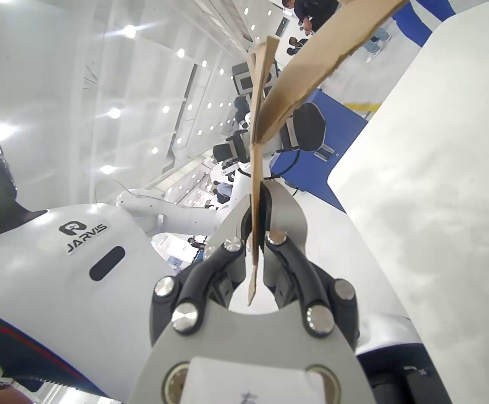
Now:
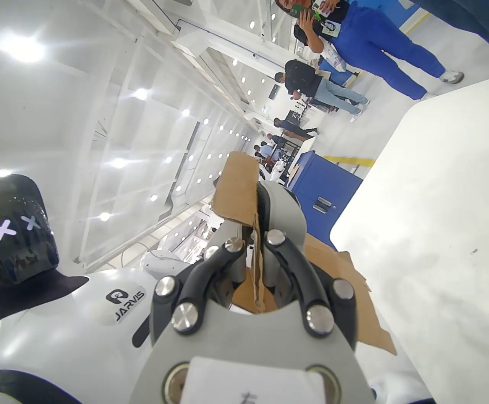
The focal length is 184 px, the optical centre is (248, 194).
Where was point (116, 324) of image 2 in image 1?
[68, 256]
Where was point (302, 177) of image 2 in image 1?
hidden
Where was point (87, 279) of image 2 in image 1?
[45, 212]
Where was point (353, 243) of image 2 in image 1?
[351, 184]
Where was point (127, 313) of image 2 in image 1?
[82, 245]
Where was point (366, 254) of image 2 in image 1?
[363, 195]
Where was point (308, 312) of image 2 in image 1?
on the gripper
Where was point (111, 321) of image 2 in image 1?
[63, 252]
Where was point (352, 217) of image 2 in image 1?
[354, 157]
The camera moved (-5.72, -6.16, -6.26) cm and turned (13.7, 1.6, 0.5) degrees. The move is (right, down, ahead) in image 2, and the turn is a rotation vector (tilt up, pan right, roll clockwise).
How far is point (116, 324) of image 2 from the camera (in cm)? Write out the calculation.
Match in image 1: (68, 256)
Lens distortion: too large to triangulate
Estimated depth ~ 27.3 cm
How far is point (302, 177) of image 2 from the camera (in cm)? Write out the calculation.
Match in image 1: hidden, so can't triangulate
Estimated depth ~ 135.3 cm
